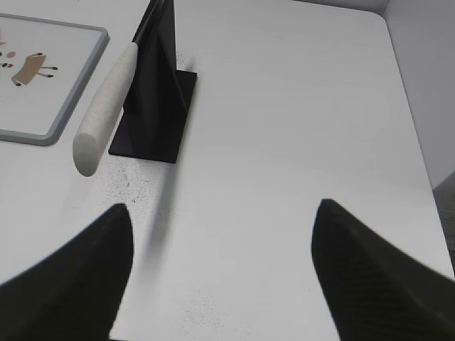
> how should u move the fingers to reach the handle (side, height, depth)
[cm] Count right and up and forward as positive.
[-8.4, +0.1, +15.1]
